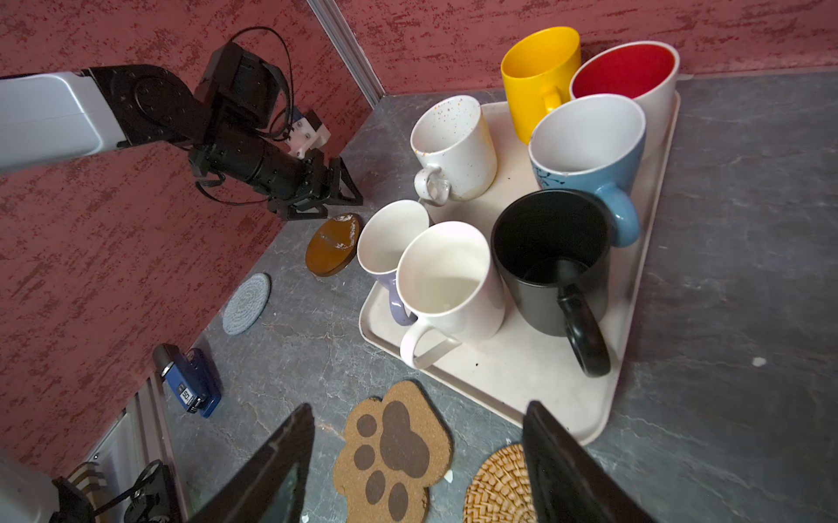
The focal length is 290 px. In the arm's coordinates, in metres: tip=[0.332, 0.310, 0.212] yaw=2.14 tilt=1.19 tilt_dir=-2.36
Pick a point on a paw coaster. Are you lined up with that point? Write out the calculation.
Paw coaster: at (392, 452)
Where the gripper would land if lowered vertically: (529, 468)
Offset right in the image ≈ -0.122 m
Offset up in the image ≈ 0.017 m
Image right, in the arm's axes = (cos(yaw), sin(yaw)) = (cos(2.14), sin(2.14)) = (-0.539, 0.842)
Image up, in the arm's axes = (-sin(yaw), cos(yaw)) = (-0.842, -0.539)
Move = offset right × image right + offset up × image up = -0.122 × (-0.539, 0.842) + 0.017 × (-0.842, -0.539) = (0.051, -0.112) m
Goal = tip + move = (0.332, 0.310) + (0.051, -0.112) = (0.383, 0.198) m
Length of the move = √(0.051² + (-0.112)²) = 0.123 m
Lined up (within 0.02 m)? 0.123 ≥ 0.02, so no
